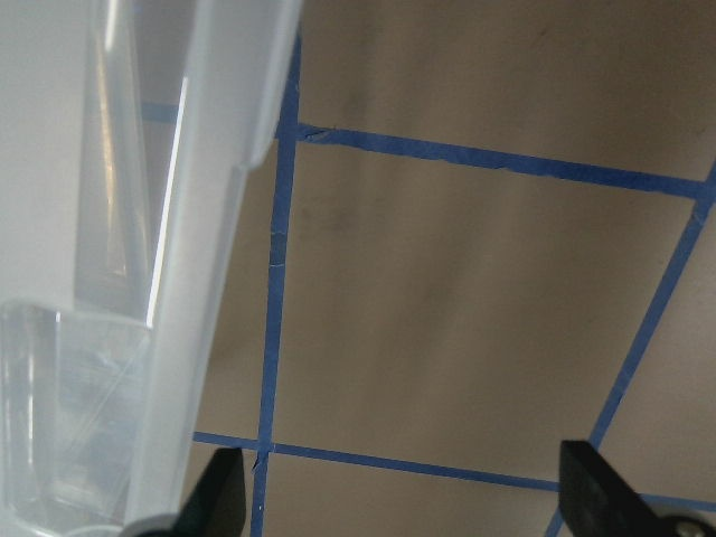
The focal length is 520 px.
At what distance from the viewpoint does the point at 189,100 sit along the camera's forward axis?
277 millimetres

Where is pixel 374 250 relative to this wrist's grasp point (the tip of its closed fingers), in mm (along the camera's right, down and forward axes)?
(-3, -69, 154)

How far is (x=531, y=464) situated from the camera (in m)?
0.39

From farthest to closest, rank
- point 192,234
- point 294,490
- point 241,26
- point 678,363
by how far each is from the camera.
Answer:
point 294,490, point 678,363, point 192,234, point 241,26

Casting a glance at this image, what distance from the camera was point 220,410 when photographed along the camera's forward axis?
14.79 inches

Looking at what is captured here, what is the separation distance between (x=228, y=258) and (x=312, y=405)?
12.5 cm

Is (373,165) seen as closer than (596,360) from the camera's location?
Yes

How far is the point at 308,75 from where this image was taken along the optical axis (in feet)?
0.89

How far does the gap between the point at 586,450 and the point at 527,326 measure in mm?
203

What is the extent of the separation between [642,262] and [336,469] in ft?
0.85

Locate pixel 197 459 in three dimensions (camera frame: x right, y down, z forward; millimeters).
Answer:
(-125, 146, 399)

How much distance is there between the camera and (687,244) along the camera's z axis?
11.93 inches

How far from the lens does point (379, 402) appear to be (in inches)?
14.44

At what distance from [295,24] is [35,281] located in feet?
0.70

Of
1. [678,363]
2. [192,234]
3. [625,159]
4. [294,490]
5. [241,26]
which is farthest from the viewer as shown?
[294,490]

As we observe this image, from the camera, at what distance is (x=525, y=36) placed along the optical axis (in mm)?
258

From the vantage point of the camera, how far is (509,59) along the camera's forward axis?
0.26 m

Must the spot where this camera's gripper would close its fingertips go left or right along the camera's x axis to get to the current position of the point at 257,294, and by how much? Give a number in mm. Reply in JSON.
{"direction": "left", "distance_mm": 77}

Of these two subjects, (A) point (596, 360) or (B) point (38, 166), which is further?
(A) point (596, 360)

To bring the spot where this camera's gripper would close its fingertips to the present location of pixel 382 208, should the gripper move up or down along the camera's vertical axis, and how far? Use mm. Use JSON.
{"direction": "up", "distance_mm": 92}

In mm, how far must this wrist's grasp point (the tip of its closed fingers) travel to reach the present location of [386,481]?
264

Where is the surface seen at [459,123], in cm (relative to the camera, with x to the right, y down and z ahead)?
(5.3, -7.8, 27.9)

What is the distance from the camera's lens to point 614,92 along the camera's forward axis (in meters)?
0.27

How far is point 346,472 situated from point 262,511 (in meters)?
0.08

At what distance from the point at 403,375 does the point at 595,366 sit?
0.13 metres

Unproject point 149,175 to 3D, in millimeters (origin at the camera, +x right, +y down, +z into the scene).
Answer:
(-119, -53, 294)

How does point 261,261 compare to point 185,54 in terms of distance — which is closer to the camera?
point 185,54
